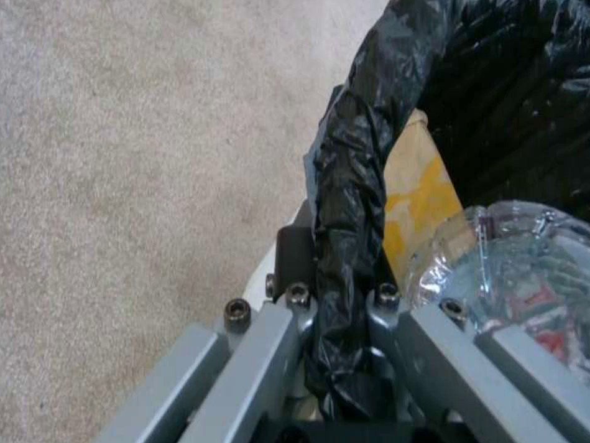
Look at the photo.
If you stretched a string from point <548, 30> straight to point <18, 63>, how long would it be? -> 537 mm
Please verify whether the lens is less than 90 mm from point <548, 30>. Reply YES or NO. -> NO
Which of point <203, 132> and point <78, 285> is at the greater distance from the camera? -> point <203, 132>
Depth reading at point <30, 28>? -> 402 mm
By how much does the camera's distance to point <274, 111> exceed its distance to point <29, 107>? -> 253 mm
